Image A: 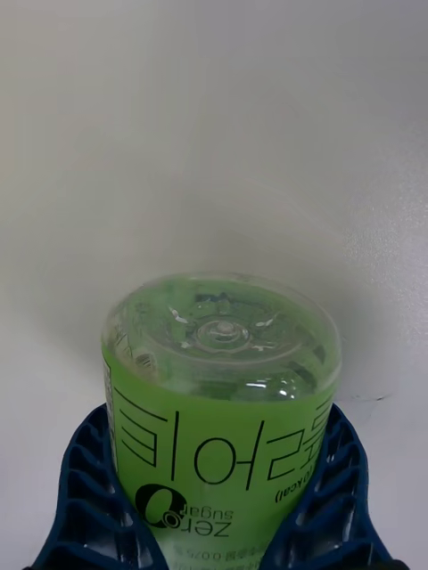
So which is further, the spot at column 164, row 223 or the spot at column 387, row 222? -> spot at column 164, row 223
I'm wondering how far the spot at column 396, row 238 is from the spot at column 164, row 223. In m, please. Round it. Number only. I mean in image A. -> 0.08
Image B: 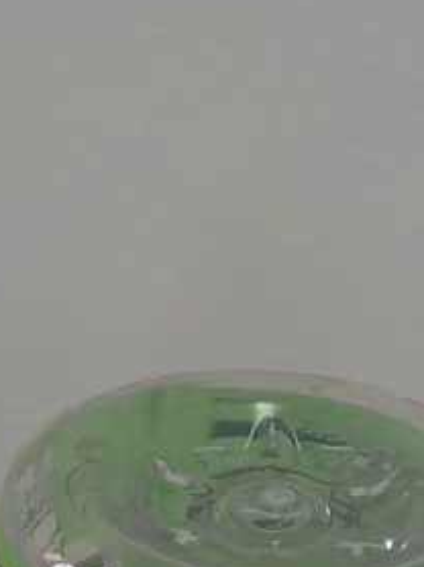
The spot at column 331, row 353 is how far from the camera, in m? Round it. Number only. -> 0.19
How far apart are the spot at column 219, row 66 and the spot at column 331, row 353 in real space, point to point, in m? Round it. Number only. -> 0.07
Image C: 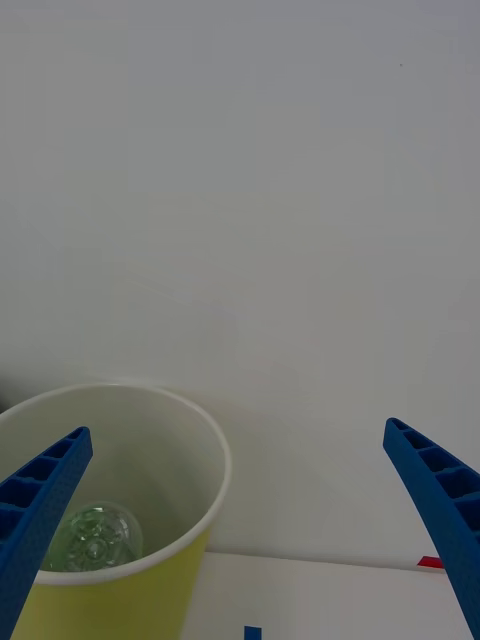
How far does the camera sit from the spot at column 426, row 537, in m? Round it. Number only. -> 0.50
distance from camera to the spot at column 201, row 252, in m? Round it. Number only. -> 0.35
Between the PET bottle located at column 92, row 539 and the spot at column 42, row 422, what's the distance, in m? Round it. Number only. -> 0.15
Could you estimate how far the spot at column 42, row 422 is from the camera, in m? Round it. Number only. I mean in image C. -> 0.37
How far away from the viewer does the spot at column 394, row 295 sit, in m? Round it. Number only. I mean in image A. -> 0.11
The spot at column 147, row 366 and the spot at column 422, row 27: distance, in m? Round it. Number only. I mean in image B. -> 0.09
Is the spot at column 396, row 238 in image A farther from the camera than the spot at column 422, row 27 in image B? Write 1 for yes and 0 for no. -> 0
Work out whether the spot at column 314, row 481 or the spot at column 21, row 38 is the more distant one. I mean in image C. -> spot at column 314, row 481
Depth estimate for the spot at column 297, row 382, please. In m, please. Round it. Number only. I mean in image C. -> 0.40
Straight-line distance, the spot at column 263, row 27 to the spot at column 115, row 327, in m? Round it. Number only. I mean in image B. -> 0.07
